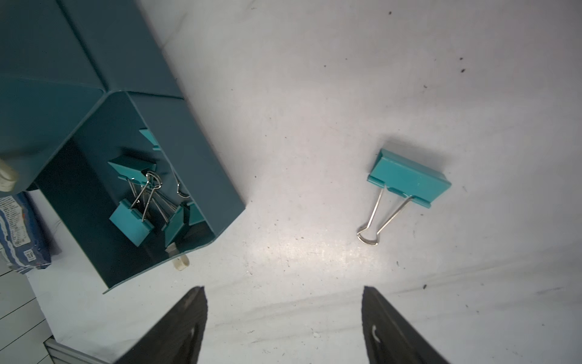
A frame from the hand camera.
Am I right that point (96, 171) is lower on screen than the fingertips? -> no
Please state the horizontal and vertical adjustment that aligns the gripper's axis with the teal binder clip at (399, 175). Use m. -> right: 0.088, up: 0.022
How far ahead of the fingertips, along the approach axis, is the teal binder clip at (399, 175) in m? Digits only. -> 0.082
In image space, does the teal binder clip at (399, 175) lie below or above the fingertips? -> above
